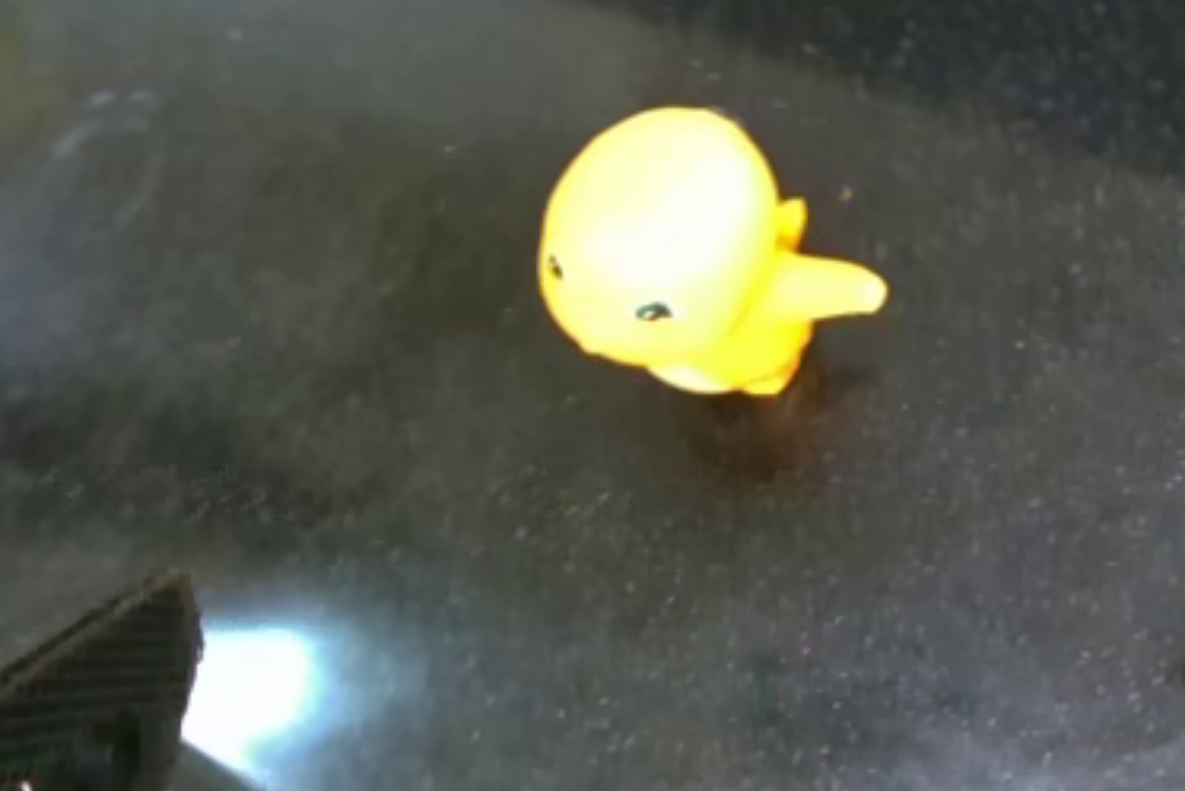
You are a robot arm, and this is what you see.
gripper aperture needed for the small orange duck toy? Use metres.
0.065 m
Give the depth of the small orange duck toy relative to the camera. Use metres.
0.260 m
